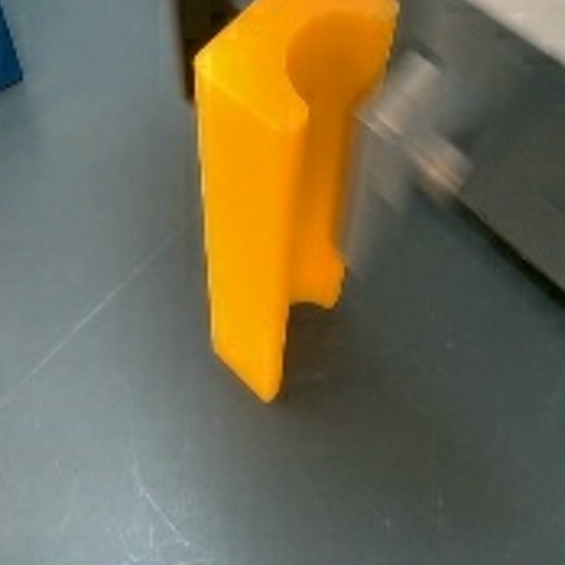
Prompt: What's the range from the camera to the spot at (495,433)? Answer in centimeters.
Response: roughly 18.7 cm

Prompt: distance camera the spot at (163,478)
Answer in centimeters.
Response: roughly 17.2 cm

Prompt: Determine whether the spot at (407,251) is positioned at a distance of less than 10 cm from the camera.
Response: no

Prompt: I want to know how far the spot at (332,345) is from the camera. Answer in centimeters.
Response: roughly 19.8 cm

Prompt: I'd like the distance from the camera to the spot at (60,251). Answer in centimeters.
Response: roughly 20.8 cm

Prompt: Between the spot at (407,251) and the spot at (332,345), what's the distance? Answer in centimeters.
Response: roughly 4.9 cm

